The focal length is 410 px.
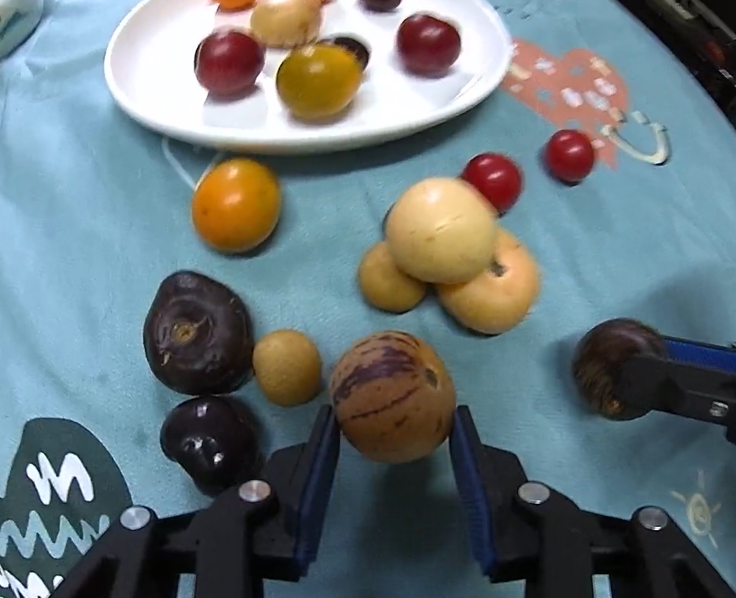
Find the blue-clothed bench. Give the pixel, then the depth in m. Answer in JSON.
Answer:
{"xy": [64, 211], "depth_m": 0.167}

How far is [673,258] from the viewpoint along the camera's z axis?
204 millimetres

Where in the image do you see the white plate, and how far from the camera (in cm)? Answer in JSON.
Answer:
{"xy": [156, 86], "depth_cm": 19.0}

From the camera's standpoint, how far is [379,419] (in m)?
0.10

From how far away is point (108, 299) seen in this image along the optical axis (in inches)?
6.04

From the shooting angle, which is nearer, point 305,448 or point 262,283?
point 305,448

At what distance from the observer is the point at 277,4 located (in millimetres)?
194

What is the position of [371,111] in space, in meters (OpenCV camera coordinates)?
(0.001, -0.102, 0.203)

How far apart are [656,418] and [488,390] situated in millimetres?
99

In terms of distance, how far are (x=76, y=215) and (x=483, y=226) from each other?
0.637 feet

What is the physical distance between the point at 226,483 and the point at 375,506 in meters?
0.06

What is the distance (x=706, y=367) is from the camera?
0.10m

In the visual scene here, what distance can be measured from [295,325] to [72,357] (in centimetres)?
10.2

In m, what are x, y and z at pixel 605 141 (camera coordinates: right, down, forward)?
(0.165, -0.113, 0.234)

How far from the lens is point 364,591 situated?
122mm

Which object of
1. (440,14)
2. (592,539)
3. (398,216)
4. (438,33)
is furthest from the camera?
(440,14)

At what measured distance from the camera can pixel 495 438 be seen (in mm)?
151

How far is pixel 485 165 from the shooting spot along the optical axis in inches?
6.95

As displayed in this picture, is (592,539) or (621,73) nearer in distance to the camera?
(592,539)
